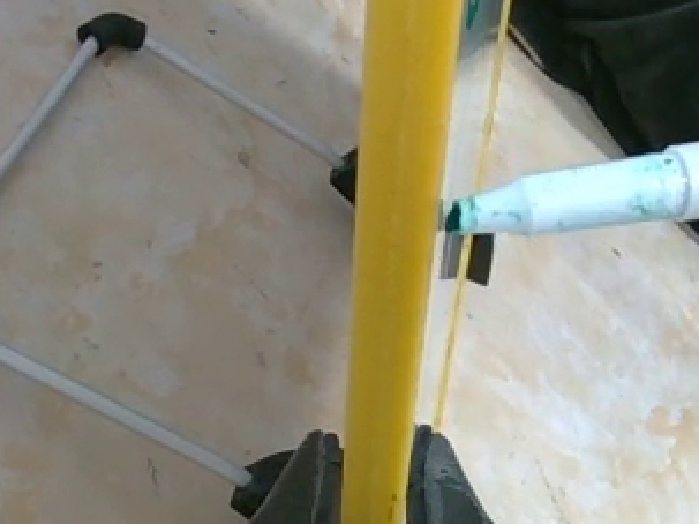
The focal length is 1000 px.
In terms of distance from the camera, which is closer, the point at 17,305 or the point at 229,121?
the point at 17,305

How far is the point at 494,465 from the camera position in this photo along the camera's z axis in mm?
356

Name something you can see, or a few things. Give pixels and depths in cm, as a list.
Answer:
- green marker [693, 178]: 12.6 cm

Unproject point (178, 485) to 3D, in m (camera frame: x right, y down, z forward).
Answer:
(-0.045, 0.059, 0.262)

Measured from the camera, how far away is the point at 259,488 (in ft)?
0.893

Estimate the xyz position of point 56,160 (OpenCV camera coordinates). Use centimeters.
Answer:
(-8.7, -3.0, 30.0)

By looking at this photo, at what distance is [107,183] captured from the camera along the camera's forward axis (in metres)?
0.310

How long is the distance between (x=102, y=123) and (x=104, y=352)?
0.087m

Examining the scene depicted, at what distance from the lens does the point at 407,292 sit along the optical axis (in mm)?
83

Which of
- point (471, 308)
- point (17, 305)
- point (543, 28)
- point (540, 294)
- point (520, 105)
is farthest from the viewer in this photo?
point (543, 28)

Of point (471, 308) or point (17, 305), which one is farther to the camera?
point (471, 308)

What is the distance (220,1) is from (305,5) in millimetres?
56

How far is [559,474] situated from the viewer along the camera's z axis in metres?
0.380

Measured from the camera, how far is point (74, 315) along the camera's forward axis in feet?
0.892

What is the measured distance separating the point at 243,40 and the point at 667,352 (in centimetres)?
26.3

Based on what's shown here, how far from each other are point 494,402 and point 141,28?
0.188 meters

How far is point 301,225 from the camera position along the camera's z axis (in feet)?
1.185

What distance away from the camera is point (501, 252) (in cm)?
44.8
